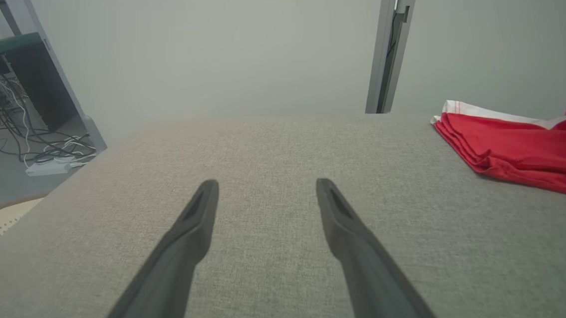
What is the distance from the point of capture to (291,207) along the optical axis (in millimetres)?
228

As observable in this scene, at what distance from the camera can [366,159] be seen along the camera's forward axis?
28.4 centimetres

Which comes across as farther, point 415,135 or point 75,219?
point 415,135

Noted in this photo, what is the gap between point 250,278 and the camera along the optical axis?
0.572 ft

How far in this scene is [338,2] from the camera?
561 millimetres

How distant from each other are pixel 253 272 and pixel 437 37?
2.175ft

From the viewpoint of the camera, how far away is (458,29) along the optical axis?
1.857 feet

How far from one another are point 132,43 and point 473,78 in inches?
34.80

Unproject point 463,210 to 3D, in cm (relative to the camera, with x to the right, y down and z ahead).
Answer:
(15.4, 4.4, 21.1)

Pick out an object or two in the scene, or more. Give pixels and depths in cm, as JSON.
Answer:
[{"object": "garment", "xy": [515, 148], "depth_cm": 24.7}]

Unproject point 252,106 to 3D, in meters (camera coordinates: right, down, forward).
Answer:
(-0.089, -0.152, 0.717)

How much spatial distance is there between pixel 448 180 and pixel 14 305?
395 millimetres

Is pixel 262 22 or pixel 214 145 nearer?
pixel 214 145

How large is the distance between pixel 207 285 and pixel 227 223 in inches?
2.27

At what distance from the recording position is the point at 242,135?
368 millimetres

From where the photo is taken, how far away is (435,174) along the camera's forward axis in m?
0.254

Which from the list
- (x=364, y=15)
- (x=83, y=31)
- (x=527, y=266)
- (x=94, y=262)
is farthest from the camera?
(x=83, y=31)

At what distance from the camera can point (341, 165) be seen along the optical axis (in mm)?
277
